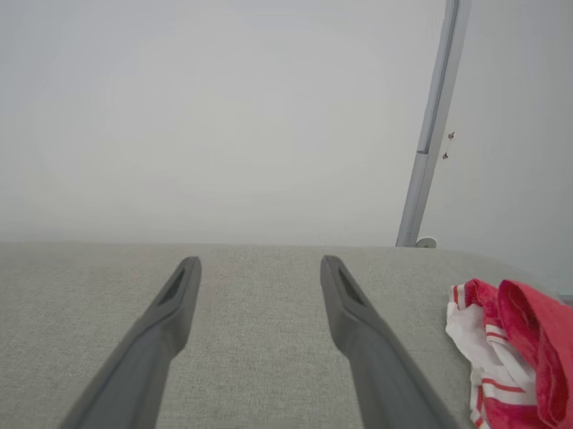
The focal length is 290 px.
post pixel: [429, 136]
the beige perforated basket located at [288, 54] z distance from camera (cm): Not in this picture
